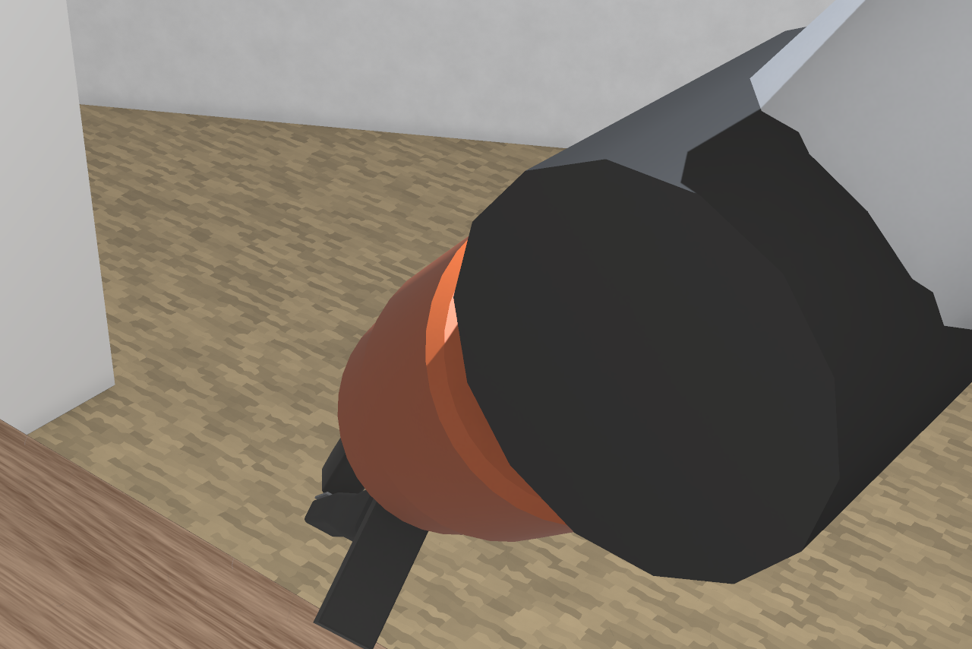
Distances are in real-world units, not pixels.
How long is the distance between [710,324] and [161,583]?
75.7 cm

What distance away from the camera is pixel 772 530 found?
0.745 ft

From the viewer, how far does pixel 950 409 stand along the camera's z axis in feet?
7.906

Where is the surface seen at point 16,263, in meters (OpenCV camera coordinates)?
(-0.661, -0.086, 2.157)

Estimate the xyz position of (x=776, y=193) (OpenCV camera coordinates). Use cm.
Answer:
(4.1, -1.9, 21.7)

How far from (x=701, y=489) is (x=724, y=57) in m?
2.867

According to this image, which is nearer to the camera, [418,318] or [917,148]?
[917,148]

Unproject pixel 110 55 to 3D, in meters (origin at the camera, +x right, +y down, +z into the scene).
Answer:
(-0.789, -0.564, 3.220)

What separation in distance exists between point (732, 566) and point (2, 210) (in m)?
2.006

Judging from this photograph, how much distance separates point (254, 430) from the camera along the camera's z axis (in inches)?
91.28

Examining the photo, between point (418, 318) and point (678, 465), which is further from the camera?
point (418, 318)

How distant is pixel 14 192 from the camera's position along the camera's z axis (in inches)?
83.11

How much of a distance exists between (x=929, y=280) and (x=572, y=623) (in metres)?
1.800

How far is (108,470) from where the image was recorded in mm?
2228

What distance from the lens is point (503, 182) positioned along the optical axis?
303.4 centimetres

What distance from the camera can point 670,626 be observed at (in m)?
1.983

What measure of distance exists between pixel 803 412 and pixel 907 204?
35 millimetres

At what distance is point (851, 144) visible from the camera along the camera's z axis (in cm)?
22.3

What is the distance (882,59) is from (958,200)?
2.3 cm

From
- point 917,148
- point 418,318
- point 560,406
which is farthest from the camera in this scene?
point 418,318

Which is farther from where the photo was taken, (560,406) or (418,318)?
(418,318)

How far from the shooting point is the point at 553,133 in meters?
3.156

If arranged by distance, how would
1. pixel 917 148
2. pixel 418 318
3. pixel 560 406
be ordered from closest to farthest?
1. pixel 917 148
2. pixel 560 406
3. pixel 418 318
